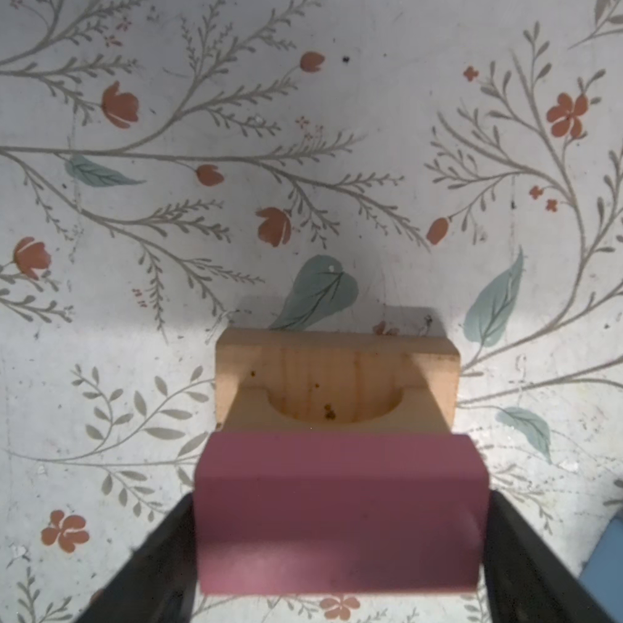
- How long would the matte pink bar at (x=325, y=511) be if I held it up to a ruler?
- 6.0 centimetres
